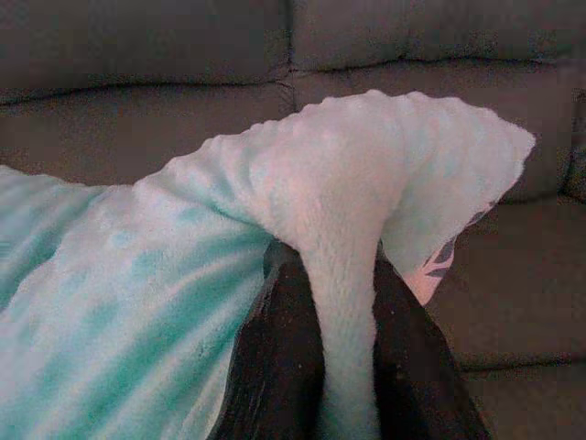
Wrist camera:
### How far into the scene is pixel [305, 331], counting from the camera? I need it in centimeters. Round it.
6 centimeters.

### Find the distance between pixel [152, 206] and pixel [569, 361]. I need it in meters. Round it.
0.56 meters.

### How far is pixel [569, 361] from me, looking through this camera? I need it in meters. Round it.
0.47 meters.

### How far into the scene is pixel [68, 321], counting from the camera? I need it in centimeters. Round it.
9 centimeters.

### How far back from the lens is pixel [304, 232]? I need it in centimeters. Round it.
7 centimeters.

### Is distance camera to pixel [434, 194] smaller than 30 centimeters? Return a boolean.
True

